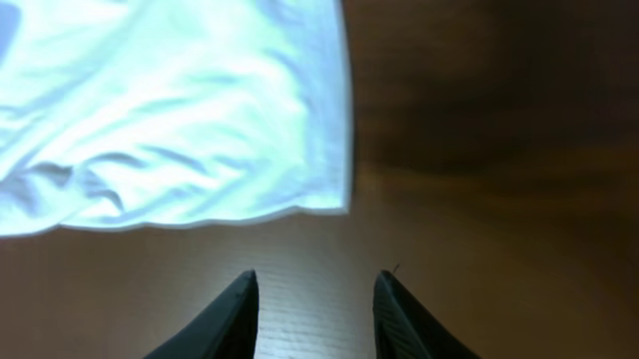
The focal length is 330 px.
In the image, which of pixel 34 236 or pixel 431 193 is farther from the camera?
pixel 34 236

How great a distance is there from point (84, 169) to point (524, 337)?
0.281 m

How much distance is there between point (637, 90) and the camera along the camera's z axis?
0.544ft

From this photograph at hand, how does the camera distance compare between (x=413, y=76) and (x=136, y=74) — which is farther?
(x=136, y=74)

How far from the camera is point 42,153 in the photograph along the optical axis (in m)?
0.218

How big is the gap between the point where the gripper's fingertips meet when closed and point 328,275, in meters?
0.094

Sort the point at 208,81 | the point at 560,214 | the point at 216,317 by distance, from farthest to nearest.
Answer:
the point at 208,81
the point at 560,214
the point at 216,317

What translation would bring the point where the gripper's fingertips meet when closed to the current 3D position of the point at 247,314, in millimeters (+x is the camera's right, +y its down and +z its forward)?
(-17, -1, -16)

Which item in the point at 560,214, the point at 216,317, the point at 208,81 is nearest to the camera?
the point at 216,317

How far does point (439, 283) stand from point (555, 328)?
0.061m

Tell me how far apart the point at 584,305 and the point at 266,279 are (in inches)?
6.69

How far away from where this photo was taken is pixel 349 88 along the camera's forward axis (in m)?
0.189

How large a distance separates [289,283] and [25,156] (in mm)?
202

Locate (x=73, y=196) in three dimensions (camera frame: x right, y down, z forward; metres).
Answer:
(-0.161, 0.013, 0.213)

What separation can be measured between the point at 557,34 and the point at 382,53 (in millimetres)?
93

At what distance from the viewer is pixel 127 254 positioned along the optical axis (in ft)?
0.675

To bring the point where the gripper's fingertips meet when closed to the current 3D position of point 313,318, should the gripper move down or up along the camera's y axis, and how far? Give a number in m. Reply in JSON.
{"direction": "down", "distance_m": 0.046}

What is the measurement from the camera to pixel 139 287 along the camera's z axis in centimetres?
20.4

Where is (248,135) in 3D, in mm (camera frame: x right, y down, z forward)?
(-41, -26, 197)

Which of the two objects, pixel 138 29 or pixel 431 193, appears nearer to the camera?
pixel 431 193

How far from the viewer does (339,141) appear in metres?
0.188

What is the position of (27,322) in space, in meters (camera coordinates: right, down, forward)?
(-0.194, 0.097, 0.215)

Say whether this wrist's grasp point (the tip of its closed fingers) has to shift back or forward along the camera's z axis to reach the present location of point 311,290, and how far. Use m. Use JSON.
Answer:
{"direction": "forward", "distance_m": 0.092}

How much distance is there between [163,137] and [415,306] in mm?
187

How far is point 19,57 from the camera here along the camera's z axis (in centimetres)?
22.5

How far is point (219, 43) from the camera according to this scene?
0.202m

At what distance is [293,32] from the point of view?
7.70 inches
